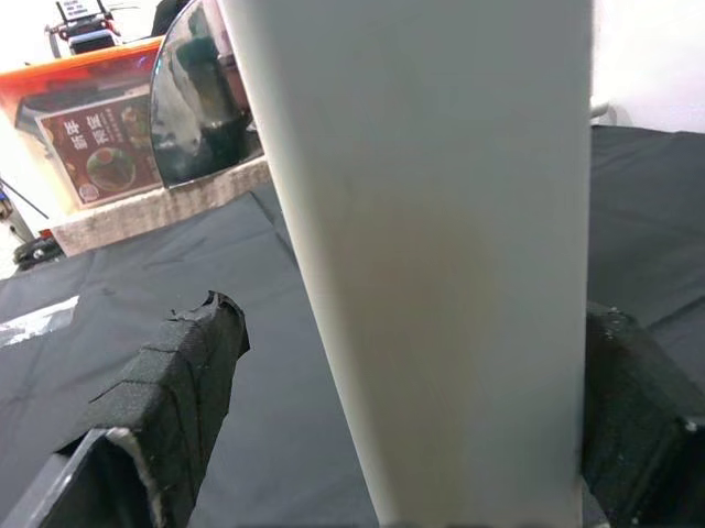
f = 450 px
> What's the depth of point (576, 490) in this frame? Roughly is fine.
0.08 meters
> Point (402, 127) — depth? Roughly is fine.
0.06 meters
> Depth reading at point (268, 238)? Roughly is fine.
0.50 meters
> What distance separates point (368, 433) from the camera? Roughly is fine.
0.08 meters
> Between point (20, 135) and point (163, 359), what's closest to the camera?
point (163, 359)
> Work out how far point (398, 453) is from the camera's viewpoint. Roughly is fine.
0.08 meters
